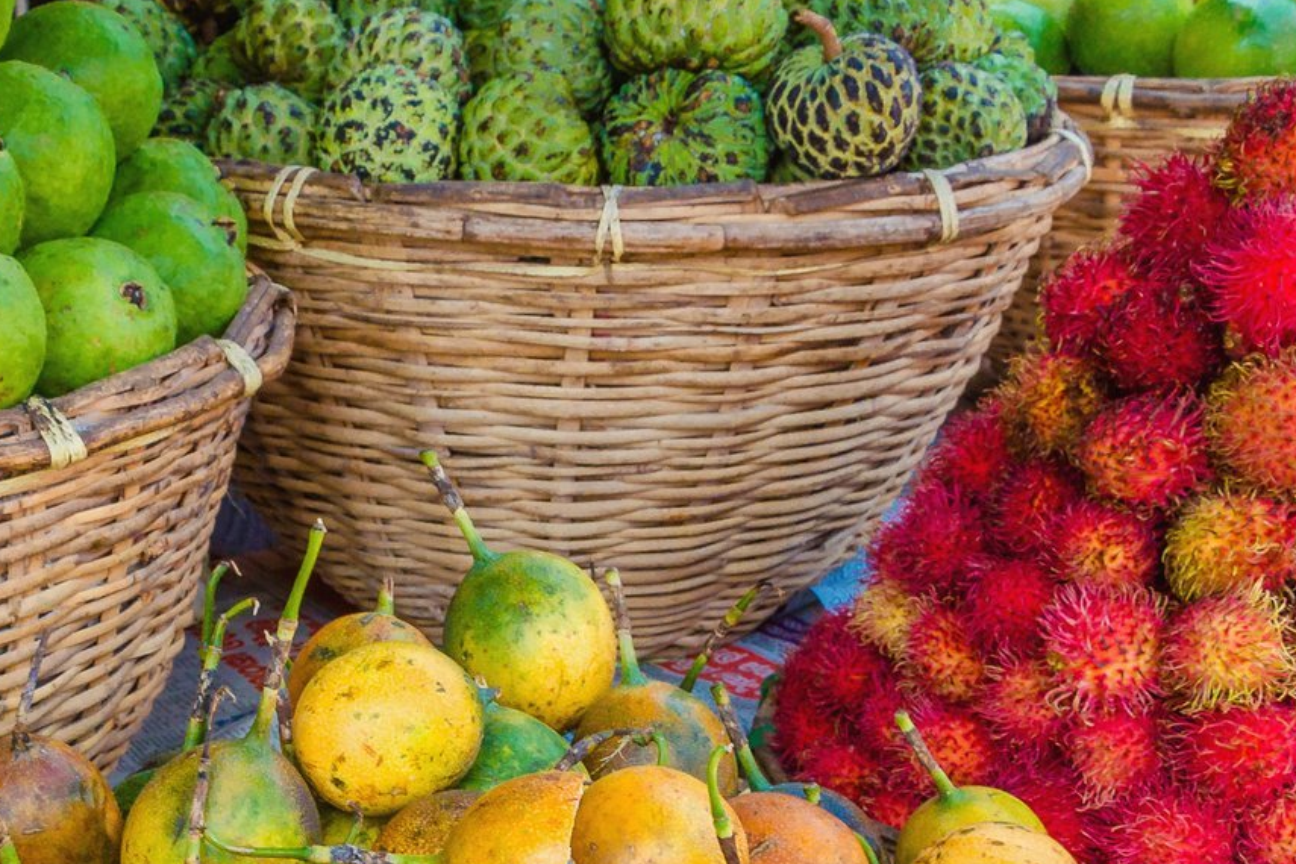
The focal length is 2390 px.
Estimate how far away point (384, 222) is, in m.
1.10
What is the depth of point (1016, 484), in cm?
100.8
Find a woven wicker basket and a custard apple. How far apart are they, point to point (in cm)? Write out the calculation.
Woven wicker basket: at (629, 367), depth ~ 113.2 cm
Custard apple: at (699, 5), depth ~ 118.1 cm
Difference across the image ~ 19.0 cm
Depth difference = 118.1 - 113.2 = 4.9 cm
Distance = sqrt(difference across the image**2 + depth difference**2) = sqrt(19.0**2 + 4.9**2) = 19.6 cm
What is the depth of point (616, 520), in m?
1.19
